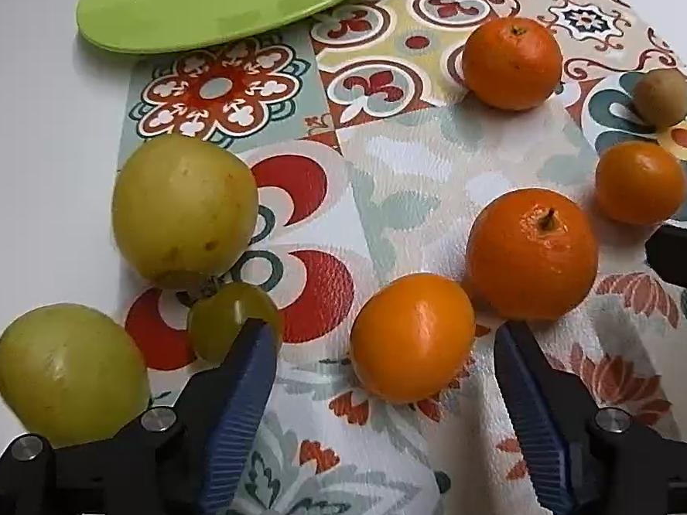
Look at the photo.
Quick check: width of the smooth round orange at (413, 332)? Probably around 3.6 cm.
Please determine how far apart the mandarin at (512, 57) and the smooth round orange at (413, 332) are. It's about 11.0 cm.
